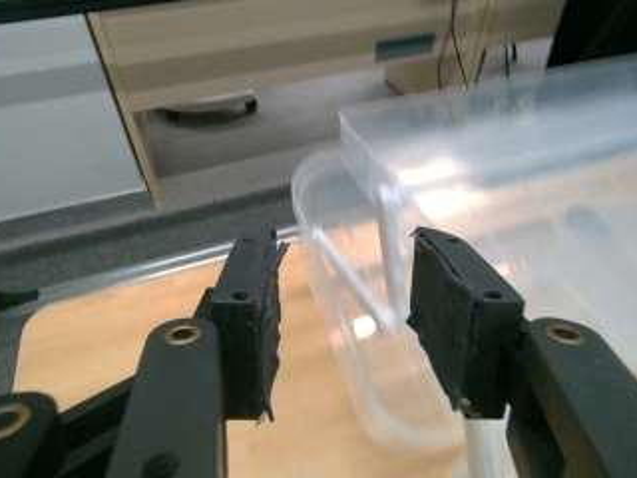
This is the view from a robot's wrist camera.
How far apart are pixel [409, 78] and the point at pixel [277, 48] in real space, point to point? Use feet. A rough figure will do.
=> 3
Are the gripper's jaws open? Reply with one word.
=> Yes
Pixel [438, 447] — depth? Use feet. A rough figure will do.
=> 1
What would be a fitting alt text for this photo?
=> A black two-fingered gripper reaches towards a clear plastic container on a wooden tabletop in a room with a grey floor.
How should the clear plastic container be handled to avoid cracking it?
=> Grip its edge gently.
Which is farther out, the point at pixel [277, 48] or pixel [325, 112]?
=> pixel [325, 112]
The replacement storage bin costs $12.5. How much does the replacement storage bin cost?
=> The replacement storage bin costs $12.5.
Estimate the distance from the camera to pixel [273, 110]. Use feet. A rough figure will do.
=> 6
